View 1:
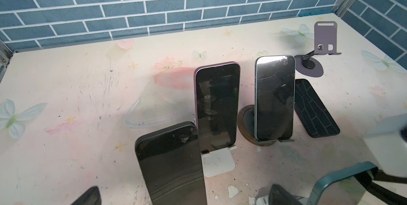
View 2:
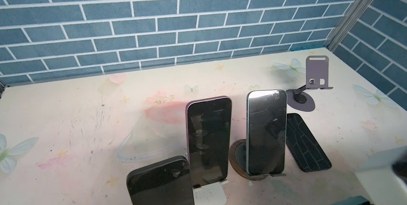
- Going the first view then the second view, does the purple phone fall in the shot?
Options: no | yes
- yes
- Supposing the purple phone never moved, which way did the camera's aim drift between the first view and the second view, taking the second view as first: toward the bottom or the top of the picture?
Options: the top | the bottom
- the bottom
